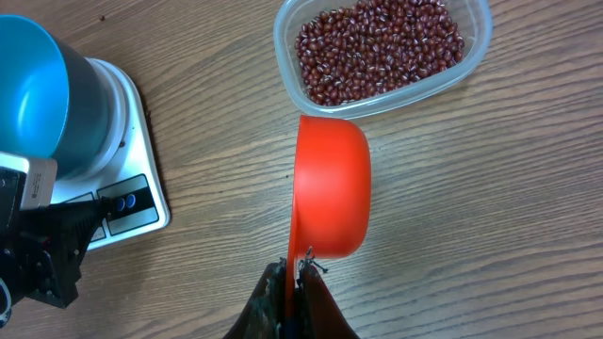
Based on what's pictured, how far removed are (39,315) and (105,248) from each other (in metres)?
0.131

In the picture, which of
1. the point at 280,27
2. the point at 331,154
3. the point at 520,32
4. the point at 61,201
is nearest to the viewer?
the point at 331,154

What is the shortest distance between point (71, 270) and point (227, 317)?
0.504ft

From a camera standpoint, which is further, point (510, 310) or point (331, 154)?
point (510, 310)

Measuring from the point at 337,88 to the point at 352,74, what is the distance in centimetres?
1.9

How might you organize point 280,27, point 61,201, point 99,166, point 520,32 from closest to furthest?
point 280,27 → point 520,32 → point 99,166 → point 61,201

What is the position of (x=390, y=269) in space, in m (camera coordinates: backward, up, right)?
(-0.290, -0.097, 0.087)

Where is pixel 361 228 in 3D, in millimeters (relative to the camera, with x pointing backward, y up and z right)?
(-104, -21, 21)

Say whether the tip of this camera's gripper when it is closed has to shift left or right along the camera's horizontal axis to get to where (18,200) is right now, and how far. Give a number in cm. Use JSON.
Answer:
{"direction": "left", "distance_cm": 21.1}

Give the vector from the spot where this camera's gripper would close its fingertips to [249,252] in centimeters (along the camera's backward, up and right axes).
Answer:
(-22.9, -5.5, -5.2)

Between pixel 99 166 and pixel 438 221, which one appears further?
pixel 99 166

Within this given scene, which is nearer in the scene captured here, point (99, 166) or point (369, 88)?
point (369, 88)

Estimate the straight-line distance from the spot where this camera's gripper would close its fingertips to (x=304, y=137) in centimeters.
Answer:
4.7

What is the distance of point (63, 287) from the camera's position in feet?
0.827

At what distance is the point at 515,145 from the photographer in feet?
0.895

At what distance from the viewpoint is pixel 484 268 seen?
10.71 inches

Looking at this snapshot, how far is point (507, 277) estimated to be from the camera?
10.53 inches

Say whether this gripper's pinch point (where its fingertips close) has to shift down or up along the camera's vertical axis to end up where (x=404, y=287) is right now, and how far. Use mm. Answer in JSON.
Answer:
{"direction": "down", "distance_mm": 78}

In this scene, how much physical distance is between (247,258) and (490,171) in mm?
251

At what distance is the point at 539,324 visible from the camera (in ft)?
0.852

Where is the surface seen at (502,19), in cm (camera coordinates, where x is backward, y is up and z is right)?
(-28.2, 13.9, 19.0)

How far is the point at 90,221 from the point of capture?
318 mm

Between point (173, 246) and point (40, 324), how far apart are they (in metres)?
0.214

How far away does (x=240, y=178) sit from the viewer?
33.1 cm

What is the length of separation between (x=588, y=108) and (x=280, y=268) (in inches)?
12.61

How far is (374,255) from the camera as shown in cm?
29.4

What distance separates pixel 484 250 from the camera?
0.273 meters
